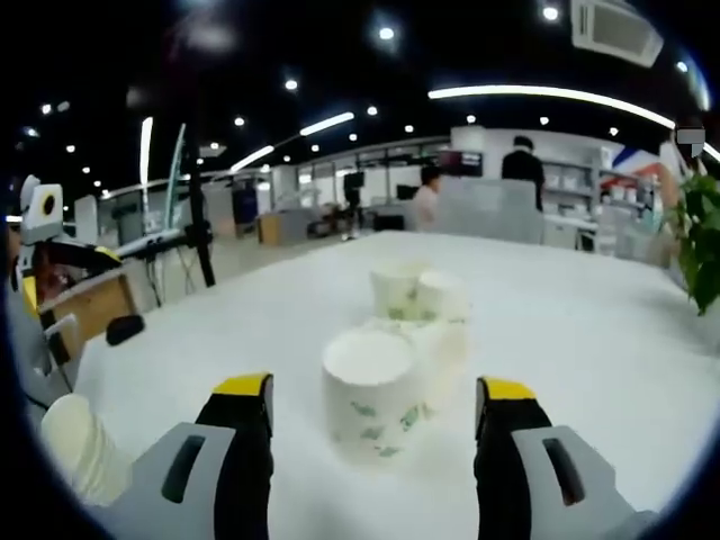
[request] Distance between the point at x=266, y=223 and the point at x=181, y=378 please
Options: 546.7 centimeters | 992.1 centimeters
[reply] 546.7 centimeters
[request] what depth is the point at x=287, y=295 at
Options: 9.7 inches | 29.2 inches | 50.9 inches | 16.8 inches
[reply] 16.8 inches
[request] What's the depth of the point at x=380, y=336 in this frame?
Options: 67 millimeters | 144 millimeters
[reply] 144 millimeters
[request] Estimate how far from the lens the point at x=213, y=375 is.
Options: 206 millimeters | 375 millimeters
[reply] 206 millimeters
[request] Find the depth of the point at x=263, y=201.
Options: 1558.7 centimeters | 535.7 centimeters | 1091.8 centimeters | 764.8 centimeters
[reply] 535.7 centimeters
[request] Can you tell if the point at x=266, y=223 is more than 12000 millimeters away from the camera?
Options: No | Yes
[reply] No
